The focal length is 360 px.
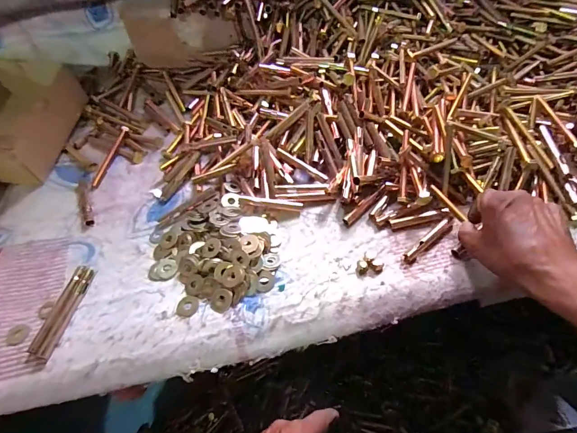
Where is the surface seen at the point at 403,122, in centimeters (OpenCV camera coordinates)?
(16.9, -13.7, 51.3)

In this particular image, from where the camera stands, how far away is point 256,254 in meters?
0.430

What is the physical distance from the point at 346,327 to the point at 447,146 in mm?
259

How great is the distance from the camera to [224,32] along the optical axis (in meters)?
0.659

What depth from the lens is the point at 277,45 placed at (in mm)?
618

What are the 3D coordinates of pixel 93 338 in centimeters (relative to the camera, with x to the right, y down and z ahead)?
(-21.0, 13.2, 40.8)

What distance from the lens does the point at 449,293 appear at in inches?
15.23

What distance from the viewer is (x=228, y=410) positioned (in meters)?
0.702

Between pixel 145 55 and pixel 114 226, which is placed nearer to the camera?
pixel 114 226

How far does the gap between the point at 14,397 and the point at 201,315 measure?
19.9cm

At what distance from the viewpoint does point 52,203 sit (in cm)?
52.2

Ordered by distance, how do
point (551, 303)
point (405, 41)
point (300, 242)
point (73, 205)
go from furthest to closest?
point (405, 41) → point (73, 205) → point (300, 242) → point (551, 303)

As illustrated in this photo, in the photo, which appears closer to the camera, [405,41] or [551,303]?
[551,303]

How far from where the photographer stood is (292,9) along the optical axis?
0.623 meters

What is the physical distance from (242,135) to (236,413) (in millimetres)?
523

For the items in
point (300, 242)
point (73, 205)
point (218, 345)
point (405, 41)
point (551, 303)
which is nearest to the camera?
point (551, 303)

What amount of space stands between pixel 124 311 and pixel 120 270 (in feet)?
0.193

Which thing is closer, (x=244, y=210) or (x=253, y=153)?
(x=244, y=210)

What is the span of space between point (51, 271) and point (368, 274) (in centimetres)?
38.5

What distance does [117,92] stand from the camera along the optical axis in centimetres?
65.5

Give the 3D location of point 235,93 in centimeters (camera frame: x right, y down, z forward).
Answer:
(-8.7, -20.7, 61.2)

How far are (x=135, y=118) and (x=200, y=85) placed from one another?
0.406 feet

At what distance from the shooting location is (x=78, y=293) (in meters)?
0.440
